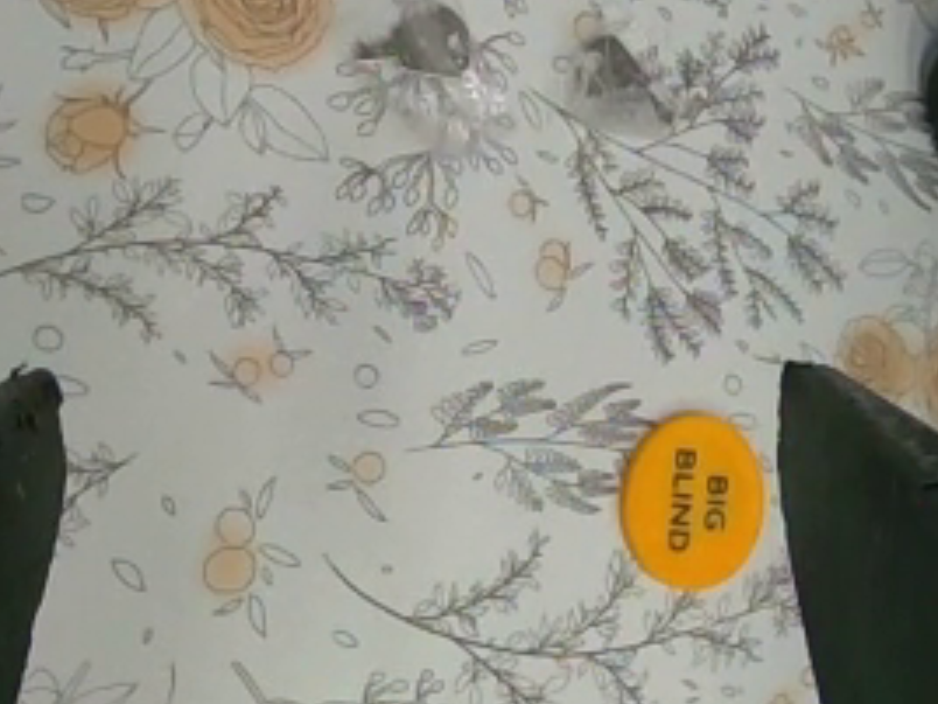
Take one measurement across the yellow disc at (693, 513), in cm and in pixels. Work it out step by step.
Physical size ≈ 4.8 cm
Edges: (693, 415), (693, 586)
Apparent size = 586 - 415 = 171 px
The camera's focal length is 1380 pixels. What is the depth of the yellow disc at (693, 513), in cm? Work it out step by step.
Distance from the camera = focal length · physical size / apparent size = 1380 · 4.8 / 171 = 38.7 cm
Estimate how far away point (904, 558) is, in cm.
10.9
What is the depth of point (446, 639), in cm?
34.7
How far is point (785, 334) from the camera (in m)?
0.408
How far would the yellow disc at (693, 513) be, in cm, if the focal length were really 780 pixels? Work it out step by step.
Distance from the camera = focal length · physical size / apparent size = 780 · 4.8 / 171 = 21.9 cm
